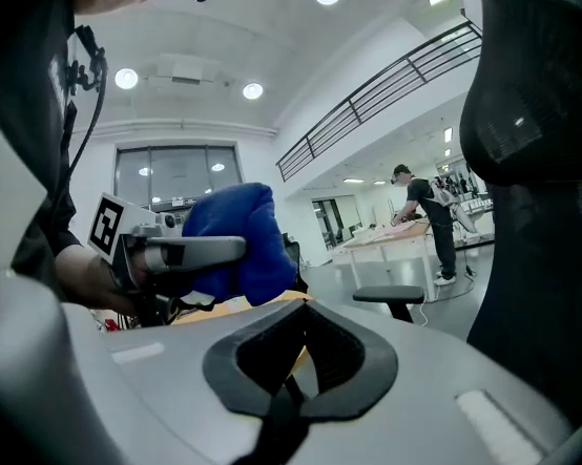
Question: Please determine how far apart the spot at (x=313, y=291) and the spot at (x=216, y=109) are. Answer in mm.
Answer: 5304mm

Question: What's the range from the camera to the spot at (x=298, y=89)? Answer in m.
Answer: 3.503m

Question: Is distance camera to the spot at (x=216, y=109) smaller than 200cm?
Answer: No

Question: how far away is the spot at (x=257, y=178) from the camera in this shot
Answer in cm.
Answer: 467.0cm

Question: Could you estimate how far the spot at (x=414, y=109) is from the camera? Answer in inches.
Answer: 69.2in

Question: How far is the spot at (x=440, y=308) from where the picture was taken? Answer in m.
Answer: 1.040m

